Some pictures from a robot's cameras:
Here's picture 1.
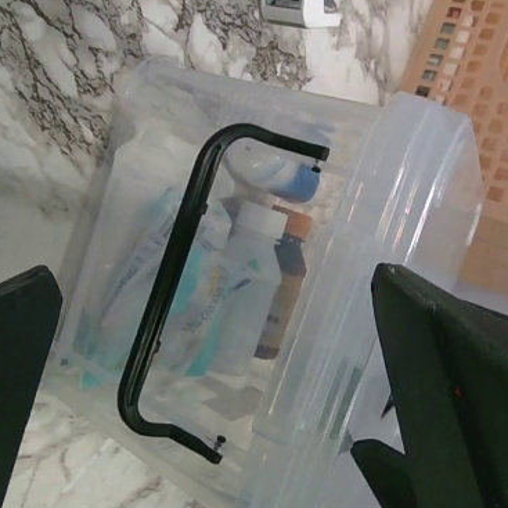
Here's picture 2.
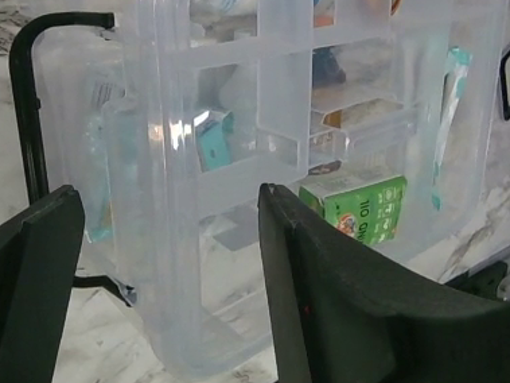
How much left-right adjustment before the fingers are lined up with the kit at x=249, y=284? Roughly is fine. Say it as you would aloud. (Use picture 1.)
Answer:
Twelve millimetres right.
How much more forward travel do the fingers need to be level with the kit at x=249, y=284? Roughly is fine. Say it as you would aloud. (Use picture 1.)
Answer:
Fifty-nine millimetres.
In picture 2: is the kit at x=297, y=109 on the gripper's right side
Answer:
Yes.
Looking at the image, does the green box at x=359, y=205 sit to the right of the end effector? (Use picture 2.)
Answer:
Yes.
